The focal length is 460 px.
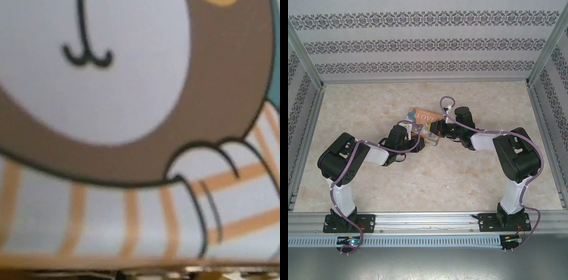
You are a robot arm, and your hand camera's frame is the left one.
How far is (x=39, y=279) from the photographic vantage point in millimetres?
72

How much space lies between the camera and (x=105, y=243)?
36 mm

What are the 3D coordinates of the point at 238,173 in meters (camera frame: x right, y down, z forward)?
(0.009, 0.003, 0.045)

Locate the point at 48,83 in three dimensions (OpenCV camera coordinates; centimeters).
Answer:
(-0.7, -0.5, 3.6)

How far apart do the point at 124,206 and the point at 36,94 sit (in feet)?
0.037

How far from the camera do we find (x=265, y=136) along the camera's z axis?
0.049 m

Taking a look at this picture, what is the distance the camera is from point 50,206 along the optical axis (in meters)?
0.034

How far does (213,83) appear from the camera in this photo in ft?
0.151

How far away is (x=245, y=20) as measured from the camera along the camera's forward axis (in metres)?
0.052

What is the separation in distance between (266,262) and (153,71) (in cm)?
2.2

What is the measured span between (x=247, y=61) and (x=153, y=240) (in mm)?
23

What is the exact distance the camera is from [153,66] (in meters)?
0.042

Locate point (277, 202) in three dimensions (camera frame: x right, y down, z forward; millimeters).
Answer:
(14, 6, 47)

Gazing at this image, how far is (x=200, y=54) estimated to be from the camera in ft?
0.151

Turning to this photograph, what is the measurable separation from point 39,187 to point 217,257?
0.059 ft

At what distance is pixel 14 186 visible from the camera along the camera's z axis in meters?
0.033
